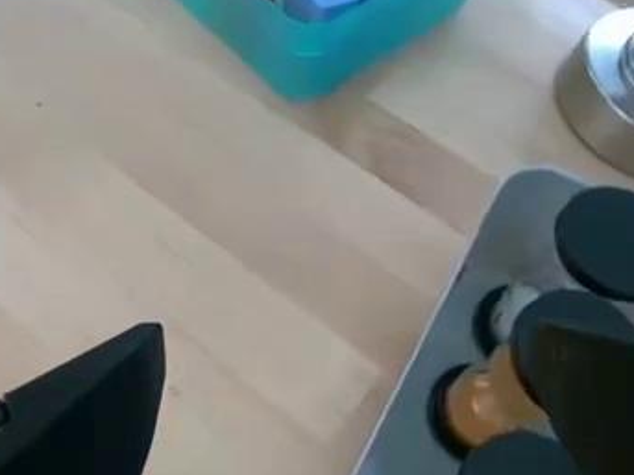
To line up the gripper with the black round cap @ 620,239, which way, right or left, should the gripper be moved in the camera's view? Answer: right
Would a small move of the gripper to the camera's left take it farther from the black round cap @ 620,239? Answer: yes
